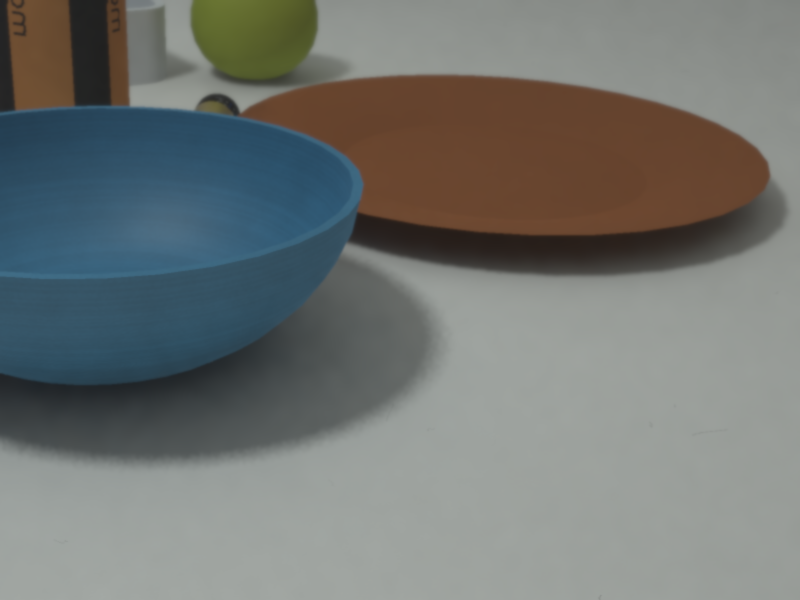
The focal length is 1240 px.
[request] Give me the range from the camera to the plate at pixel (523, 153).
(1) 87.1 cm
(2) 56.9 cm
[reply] (2) 56.9 cm
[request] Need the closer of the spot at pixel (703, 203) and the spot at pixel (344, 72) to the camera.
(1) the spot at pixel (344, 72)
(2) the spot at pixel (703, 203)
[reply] (2) the spot at pixel (703, 203)
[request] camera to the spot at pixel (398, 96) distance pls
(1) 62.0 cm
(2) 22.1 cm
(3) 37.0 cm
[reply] (1) 62.0 cm
